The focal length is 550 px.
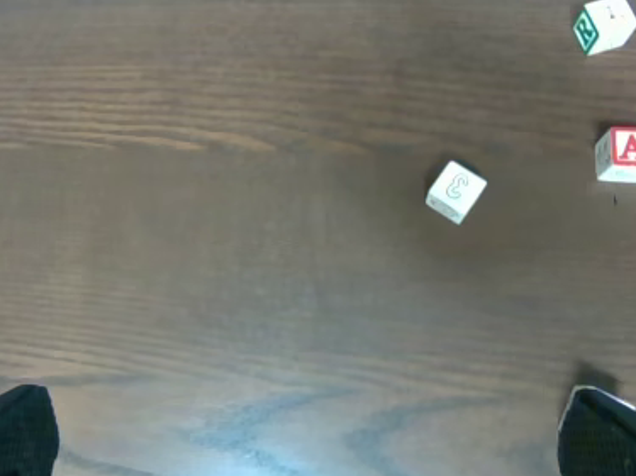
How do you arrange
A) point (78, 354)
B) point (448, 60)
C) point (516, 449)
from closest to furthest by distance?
point (516, 449)
point (78, 354)
point (448, 60)

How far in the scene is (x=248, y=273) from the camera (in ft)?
1.38

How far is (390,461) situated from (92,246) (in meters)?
0.28

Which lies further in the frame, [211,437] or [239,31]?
[239,31]

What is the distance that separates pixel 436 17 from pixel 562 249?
217 mm

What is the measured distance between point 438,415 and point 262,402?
123 mm

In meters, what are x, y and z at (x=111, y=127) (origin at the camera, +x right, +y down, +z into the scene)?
(-0.176, -0.094, 0.461)

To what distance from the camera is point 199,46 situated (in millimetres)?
474

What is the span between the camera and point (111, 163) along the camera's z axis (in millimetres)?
453

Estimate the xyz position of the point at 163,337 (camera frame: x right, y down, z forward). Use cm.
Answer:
(-11.6, 7.5, 41.2)

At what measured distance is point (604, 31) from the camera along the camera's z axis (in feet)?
1.35

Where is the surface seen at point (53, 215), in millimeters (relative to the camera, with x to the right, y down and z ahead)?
(-217, -18, 445)

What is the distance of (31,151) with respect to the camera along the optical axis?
1.516ft

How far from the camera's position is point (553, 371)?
0.38 metres

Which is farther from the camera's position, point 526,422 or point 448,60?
point 448,60

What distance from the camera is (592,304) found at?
0.39 metres

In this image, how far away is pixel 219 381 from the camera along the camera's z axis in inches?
15.75

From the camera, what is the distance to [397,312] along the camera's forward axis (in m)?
0.40

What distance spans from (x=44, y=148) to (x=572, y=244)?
43.0 centimetres

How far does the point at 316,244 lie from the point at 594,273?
7.89 inches

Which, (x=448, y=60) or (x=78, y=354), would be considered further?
(x=448, y=60)

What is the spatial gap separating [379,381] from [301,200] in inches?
5.78

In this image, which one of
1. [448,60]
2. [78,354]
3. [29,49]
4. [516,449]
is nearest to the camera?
[516,449]
